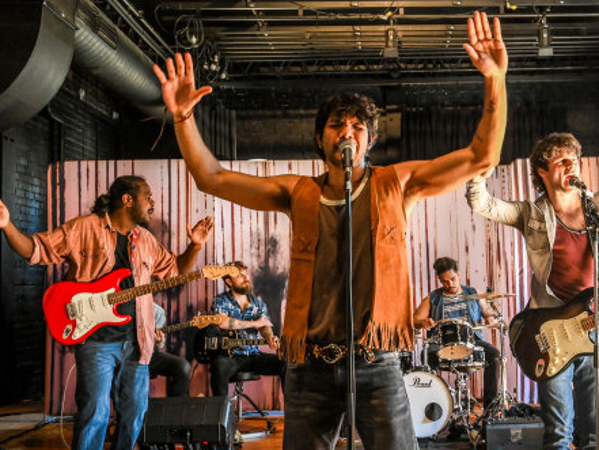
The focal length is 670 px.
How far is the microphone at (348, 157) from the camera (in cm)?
210.2
